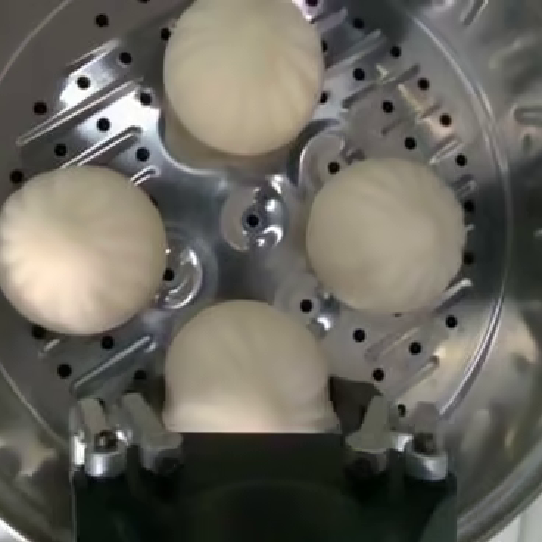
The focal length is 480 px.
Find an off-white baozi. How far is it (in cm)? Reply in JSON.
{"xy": [78, 242], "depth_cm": 18.8}
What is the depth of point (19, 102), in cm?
23.3
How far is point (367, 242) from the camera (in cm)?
21.0
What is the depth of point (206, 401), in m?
0.22
